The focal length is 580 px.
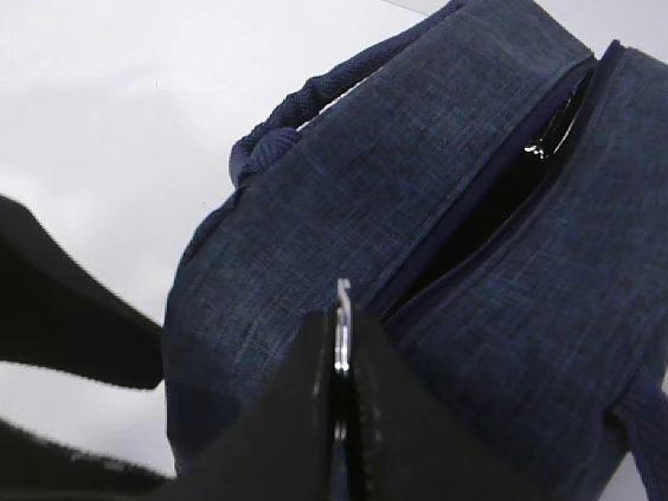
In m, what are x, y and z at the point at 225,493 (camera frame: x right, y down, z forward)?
(-0.012, 0.026, 0.064)

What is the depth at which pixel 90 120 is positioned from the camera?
0.472 m

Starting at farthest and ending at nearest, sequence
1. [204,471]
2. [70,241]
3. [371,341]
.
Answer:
[70,241] > [371,341] > [204,471]

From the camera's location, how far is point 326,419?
0.086 m

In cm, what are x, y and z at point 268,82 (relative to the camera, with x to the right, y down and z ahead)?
(-5.6, -14.4, 49.5)

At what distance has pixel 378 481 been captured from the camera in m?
0.066

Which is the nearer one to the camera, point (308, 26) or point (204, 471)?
point (204, 471)

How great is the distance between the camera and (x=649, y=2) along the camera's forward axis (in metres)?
0.418

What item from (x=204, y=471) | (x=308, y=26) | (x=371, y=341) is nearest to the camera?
(x=204, y=471)

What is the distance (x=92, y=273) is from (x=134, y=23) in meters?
0.286

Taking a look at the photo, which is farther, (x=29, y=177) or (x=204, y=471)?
(x=29, y=177)

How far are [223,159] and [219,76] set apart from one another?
101 millimetres

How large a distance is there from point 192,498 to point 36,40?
1.915ft

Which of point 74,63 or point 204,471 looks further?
point 74,63

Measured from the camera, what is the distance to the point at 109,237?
40.2cm

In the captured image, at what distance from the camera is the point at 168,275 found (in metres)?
0.382

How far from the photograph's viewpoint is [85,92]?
0.492 meters

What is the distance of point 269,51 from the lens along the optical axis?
51.9 centimetres

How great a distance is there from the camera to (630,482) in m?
0.305

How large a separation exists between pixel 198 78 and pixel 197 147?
85mm

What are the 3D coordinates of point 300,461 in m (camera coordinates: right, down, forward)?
(-0.004, 0.025, 0.070)

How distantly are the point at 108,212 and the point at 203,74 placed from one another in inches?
6.36

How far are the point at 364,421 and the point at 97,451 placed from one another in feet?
0.931
